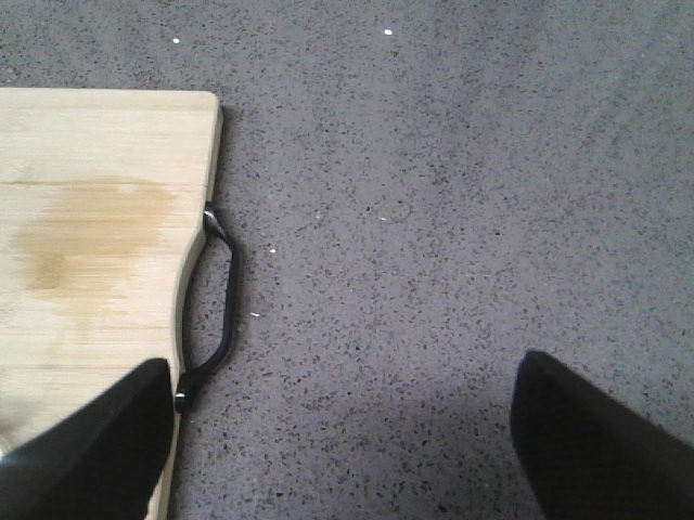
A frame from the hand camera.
> Identify whether the black loop handle is left or right of the gripper in the image.
Left
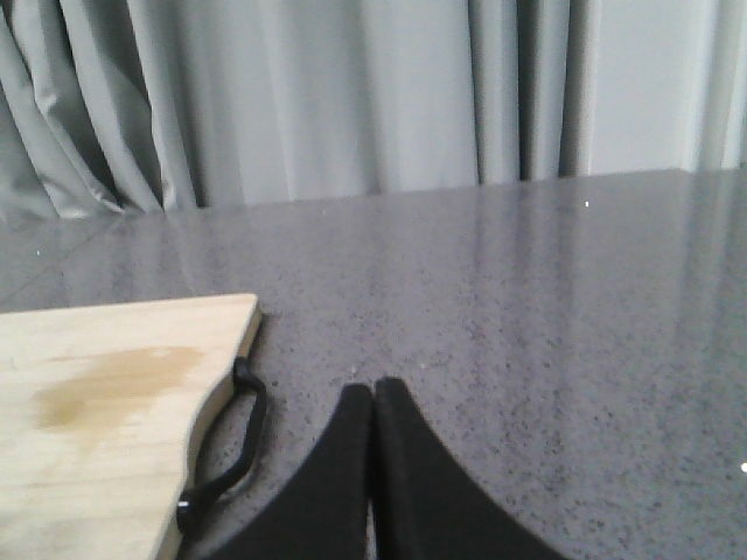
> Identify whether the black loop handle is left or right of the gripper in the image.
Left
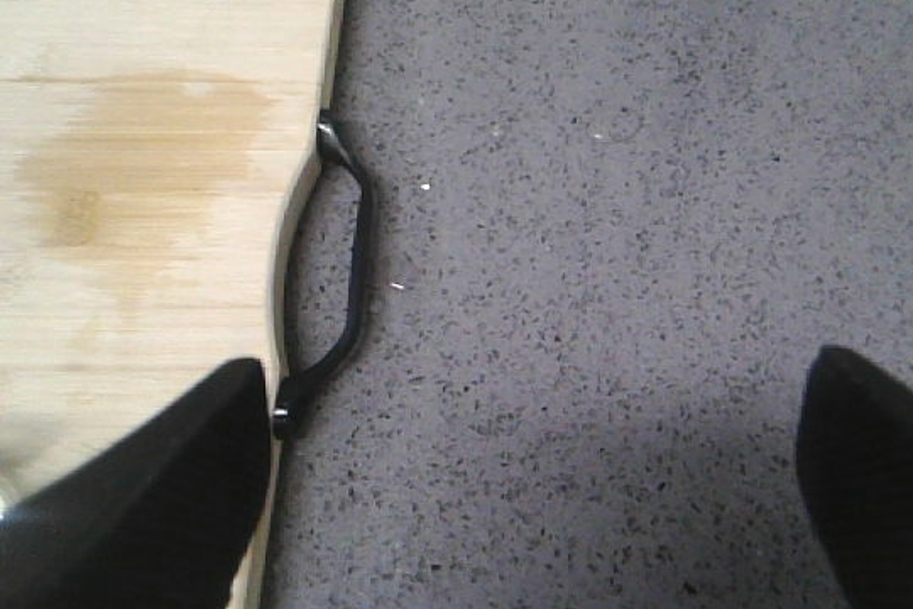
> Identify whether the board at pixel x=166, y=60 is left or right of the gripper in the image.
Left
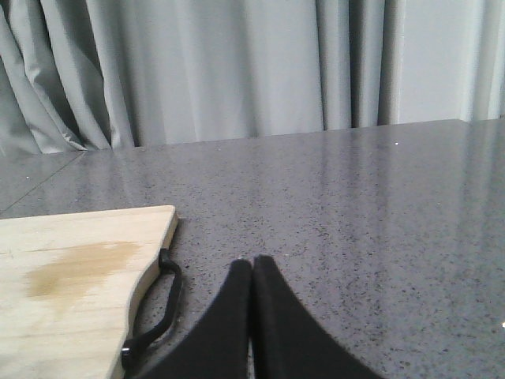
> Identify whether the board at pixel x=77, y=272 is left or right of the gripper in the image.
Left
